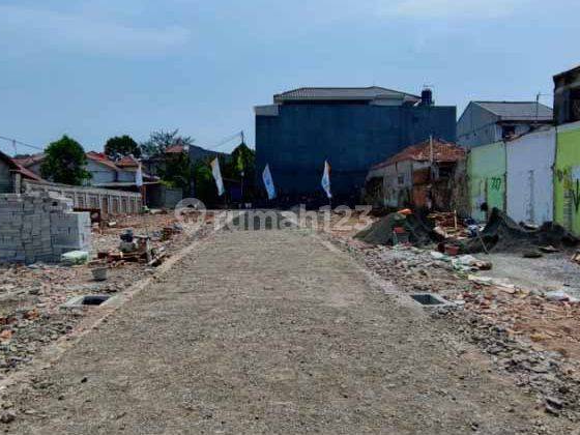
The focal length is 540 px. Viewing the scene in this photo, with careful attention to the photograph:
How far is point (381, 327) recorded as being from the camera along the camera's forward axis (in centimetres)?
605

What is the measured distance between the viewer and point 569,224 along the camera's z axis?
16.3 meters

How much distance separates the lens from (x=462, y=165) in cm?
2529

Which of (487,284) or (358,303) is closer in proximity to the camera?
(358,303)

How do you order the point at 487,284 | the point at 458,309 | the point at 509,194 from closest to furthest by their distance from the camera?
1. the point at 458,309
2. the point at 487,284
3. the point at 509,194

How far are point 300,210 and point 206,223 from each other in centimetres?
1460

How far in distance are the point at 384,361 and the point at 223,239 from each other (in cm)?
1345

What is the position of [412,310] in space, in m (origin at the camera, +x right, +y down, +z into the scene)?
(1.57, 1.19, 6.97)

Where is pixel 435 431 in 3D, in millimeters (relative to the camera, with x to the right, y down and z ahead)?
(928, 1366, 3478)

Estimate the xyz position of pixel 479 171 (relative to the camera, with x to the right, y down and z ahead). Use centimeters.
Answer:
(807, -197, 2334)

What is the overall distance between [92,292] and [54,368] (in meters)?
3.95

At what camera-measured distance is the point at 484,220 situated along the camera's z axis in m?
22.6

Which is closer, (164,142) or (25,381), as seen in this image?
(25,381)

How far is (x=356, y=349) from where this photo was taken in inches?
204

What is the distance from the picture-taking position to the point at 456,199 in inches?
1004

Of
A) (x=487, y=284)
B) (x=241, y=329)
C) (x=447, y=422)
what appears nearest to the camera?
(x=447, y=422)

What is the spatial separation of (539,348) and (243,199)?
4513cm

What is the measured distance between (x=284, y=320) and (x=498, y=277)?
5.40m

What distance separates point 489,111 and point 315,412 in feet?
139

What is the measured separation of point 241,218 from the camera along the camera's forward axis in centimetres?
3121

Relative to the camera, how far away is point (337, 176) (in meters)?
49.1

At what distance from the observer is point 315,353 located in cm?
501
